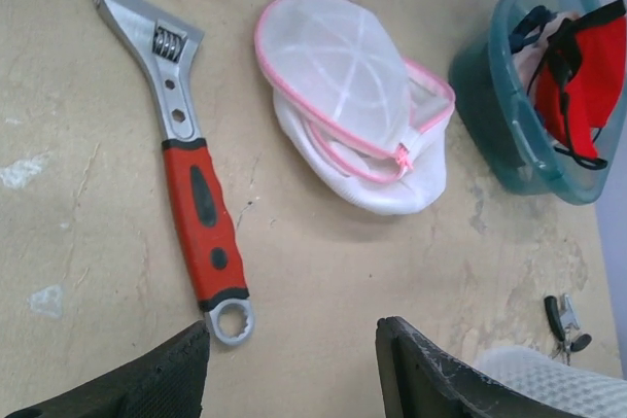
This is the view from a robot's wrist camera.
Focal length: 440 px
Which word, right or left, makes 'the red handle is not to the ___ of the gripper' false from the camera's view?
left

Is the red handle neither left of the centre nor in the exact middle of the photo?
no

